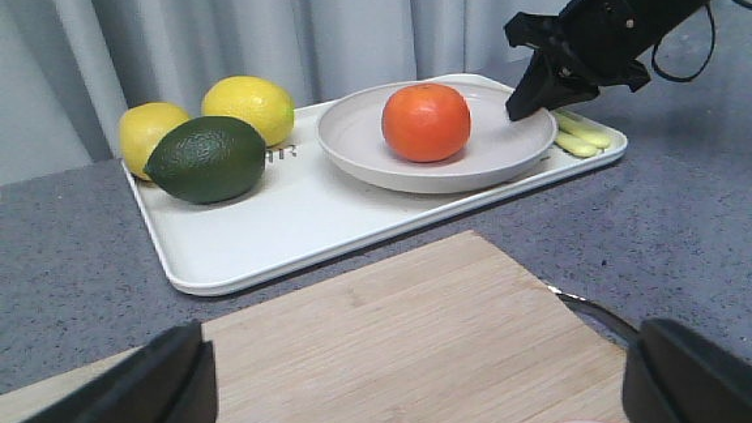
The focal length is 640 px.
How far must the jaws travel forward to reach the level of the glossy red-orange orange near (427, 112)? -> The glossy red-orange orange near (427, 112) is 384 millimetres ahead.
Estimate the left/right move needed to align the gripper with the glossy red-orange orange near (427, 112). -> About 13 millimetres to the right, I think.
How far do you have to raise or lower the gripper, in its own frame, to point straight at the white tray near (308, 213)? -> The up/down offset of the white tray near (308, 213) from the tool axis, in the tool frame, is 92 millimetres down.
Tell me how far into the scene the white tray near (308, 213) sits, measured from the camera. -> 474 millimetres or so.
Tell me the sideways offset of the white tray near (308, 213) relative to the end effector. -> Close to 76 millimetres to the left.
